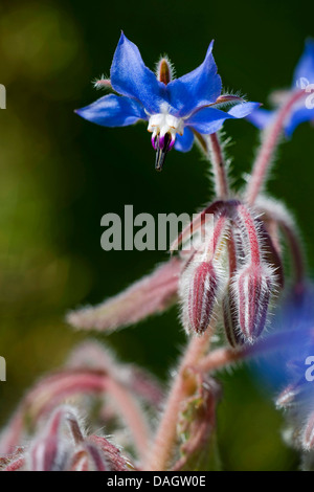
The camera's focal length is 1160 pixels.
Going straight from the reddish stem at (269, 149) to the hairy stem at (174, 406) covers 41 mm.
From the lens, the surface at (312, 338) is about 158 mm away.
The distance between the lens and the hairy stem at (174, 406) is 163 mm.
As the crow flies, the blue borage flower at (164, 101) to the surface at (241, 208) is 18 mm.
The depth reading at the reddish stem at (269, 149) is 174 mm.
